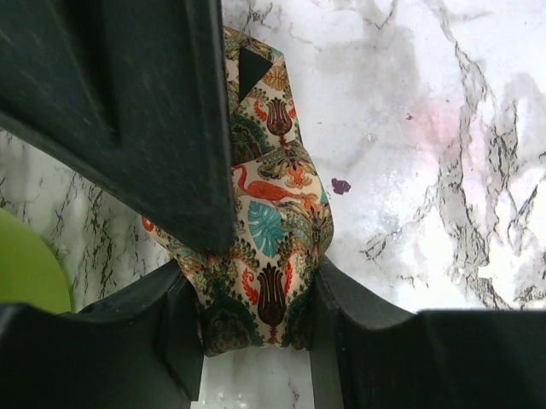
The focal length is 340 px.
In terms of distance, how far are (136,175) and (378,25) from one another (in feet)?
0.525

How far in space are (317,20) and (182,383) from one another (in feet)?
0.586

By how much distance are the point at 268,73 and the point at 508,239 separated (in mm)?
137

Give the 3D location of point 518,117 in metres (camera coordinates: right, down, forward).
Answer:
(0.119, -0.045, 0.162)

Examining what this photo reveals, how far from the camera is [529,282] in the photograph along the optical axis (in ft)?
0.488

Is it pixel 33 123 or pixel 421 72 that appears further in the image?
pixel 421 72

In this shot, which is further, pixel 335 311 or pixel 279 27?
pixel 279 27

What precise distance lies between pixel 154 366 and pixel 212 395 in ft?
0.293

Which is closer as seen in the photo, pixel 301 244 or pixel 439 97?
pixel 301 244

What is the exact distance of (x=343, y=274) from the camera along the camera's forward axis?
105mm

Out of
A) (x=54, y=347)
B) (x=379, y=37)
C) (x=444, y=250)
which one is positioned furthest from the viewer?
(x=379, y=37)

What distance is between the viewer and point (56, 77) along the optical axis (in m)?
0.061

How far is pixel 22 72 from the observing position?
0.197ft

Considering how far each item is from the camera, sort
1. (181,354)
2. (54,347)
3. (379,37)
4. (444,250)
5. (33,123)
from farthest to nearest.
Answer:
(379,37), (444,250), (181,354), (33,123), (54,347)

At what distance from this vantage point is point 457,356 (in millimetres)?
32

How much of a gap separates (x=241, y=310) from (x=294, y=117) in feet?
0.326

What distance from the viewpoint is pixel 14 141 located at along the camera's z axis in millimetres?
175

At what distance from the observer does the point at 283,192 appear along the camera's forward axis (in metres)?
0.112

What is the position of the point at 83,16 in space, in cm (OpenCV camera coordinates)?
(-3.2, -3.2, 5.5)

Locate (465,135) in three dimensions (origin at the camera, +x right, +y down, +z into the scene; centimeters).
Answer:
(9.3, -3.6, 16.2)

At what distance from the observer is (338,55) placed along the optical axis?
0.567 ft

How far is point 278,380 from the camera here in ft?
0.483

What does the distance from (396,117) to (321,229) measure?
3.46 inches
